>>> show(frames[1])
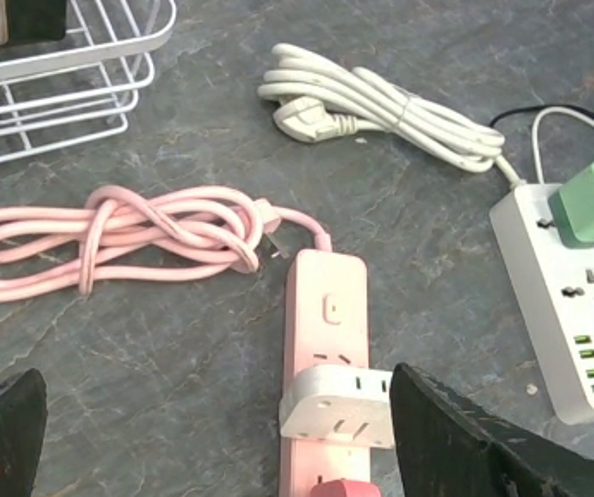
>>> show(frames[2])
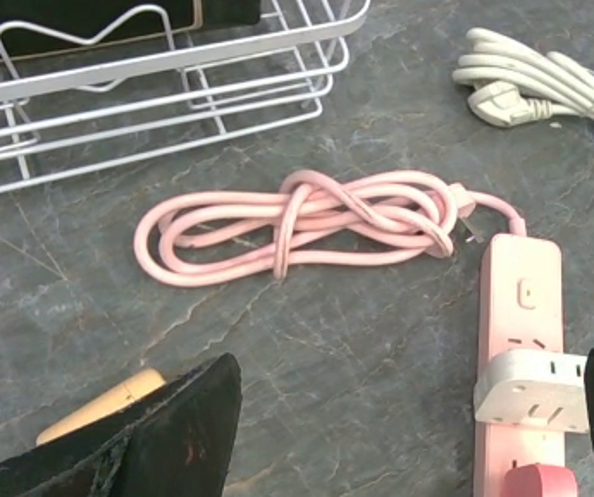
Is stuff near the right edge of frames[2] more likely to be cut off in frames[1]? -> No
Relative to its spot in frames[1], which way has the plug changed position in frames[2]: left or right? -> Right
